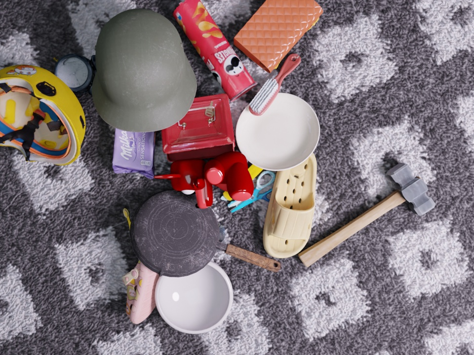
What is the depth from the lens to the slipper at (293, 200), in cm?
101.3
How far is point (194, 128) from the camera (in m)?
0.945
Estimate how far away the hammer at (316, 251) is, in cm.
103.5
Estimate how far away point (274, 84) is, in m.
0.986
